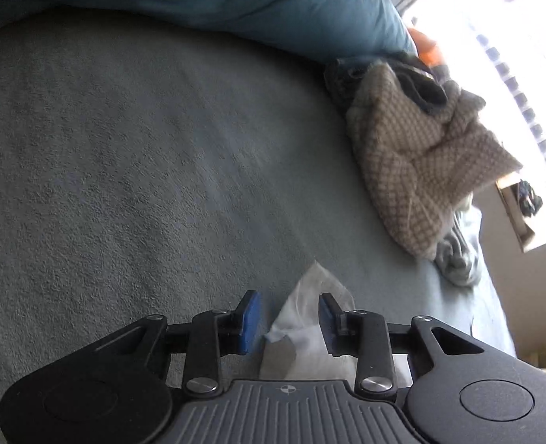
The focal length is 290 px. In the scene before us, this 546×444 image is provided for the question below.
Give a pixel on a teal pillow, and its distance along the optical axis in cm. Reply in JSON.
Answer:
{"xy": [248, 1], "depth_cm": 26.0}

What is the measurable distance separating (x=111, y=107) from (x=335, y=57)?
0.34 m

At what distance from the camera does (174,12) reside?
24.3 centimetres

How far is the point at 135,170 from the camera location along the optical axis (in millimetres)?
202

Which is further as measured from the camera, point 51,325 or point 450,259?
point 450,259

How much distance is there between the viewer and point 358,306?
0.31 meters

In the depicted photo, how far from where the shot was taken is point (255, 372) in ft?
0.62

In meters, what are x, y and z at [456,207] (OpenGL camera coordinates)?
(0.359, 0.030, -0.497)

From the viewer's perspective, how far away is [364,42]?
0.40 metres

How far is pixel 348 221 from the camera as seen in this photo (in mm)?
366

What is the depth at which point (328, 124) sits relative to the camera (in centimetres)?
44.2

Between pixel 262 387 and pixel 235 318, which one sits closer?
pixel 262 387

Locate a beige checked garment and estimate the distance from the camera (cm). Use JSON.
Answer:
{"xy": [418, 155], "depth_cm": 42.8}

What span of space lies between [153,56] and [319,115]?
0.27m

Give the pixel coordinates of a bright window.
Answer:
[525,68]

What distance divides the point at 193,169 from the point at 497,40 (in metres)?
2.40

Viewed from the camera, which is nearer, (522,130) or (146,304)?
(146,304)

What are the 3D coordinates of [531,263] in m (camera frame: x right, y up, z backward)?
(1.457, -0.226, -1.175)

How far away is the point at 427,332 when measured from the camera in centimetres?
7.9

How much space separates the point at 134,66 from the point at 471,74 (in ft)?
7.46
